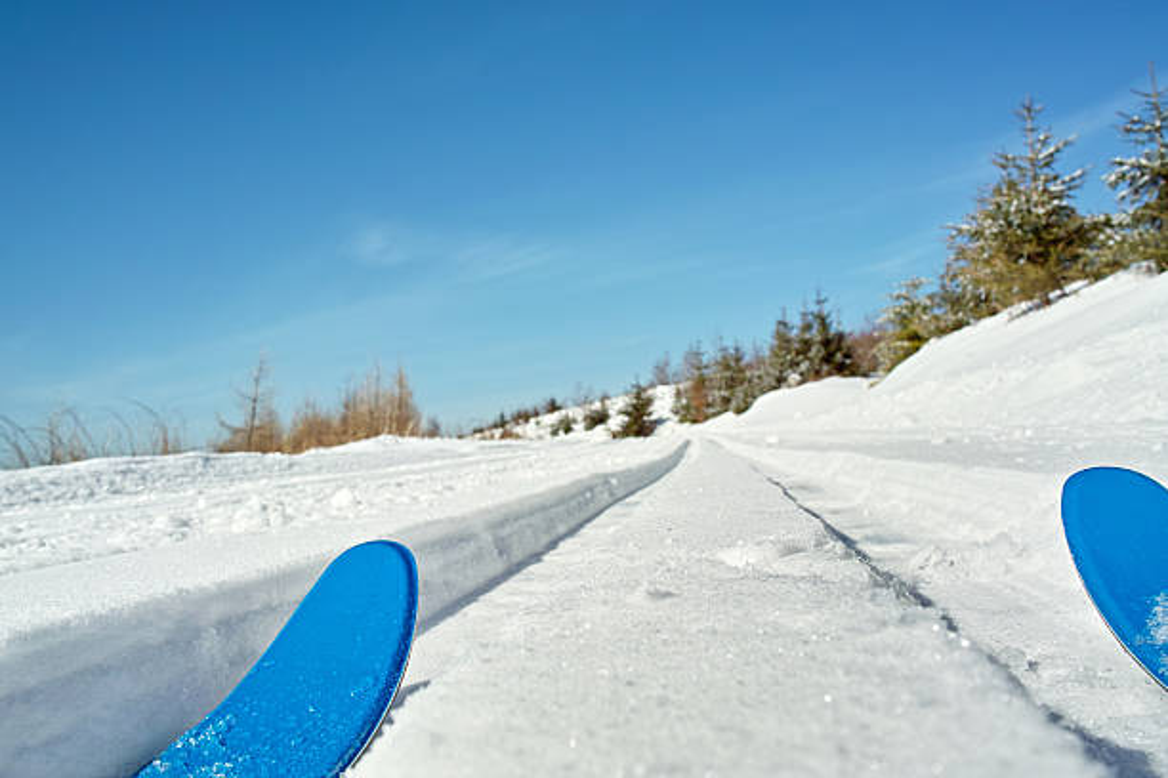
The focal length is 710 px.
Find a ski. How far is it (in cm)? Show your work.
Location: (1123, 557)
Endpoints: (1100, 468), (1161, 685)
Span in pixels = sqrt((1161 - 1100)^2 + (685 - 468)^2) = 225 px
Actual span: about 8.0 cm
Distance from the camera = focal length * actual span / span in pixels = 710 * 8.0 / 225 = 25.2 cm
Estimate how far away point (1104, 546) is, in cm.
25.3
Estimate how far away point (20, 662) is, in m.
0.239
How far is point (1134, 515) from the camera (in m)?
0.255
